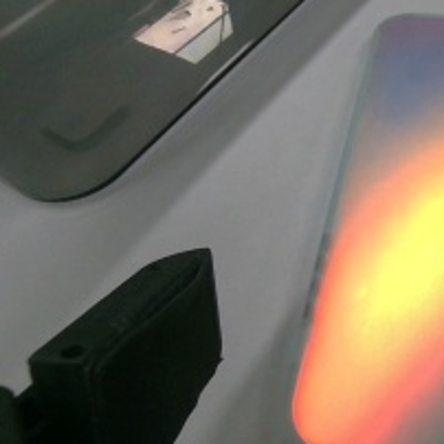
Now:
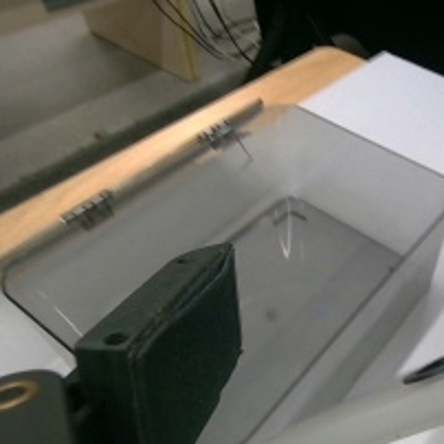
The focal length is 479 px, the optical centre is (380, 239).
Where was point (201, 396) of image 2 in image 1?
on the gripper
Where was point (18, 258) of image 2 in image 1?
out of view
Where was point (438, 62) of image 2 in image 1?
out of view
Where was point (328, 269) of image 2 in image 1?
out of view
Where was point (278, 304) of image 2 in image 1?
out of view
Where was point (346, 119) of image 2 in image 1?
out of view
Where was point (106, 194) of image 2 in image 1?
out of view
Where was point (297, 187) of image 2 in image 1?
out of view
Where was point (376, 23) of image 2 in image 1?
out of view
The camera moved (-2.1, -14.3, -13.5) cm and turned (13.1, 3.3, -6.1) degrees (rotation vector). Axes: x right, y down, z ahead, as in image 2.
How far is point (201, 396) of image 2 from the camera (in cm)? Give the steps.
Same point in image 1: it moves with the camera, so can't triangulate
Estimated depth ≈ 8.0 cm
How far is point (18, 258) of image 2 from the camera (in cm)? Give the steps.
Same point in image 1: out of view, so can't triangulate
Estimated depth ≈ 25.8 cm
